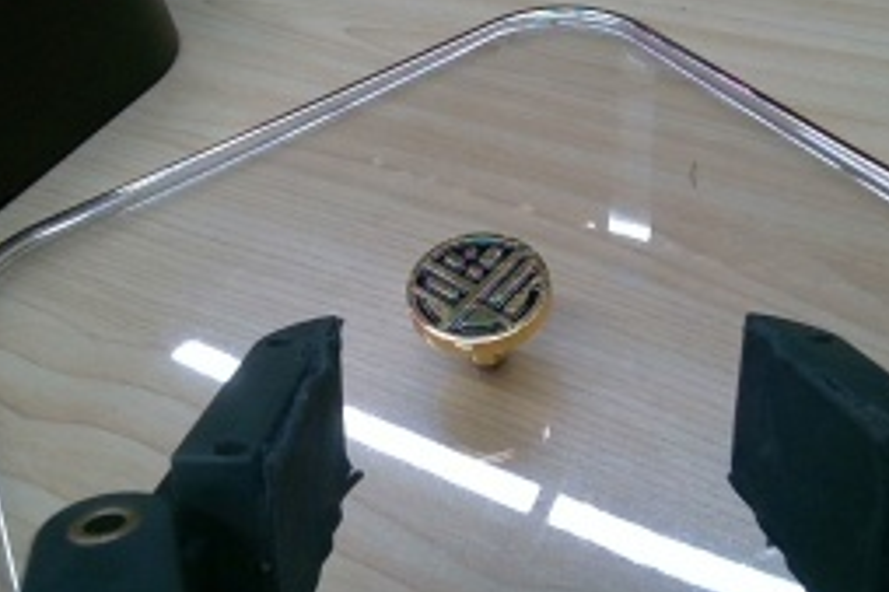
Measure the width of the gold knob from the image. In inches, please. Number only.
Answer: 1.3
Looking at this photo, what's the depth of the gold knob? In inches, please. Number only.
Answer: 6.7
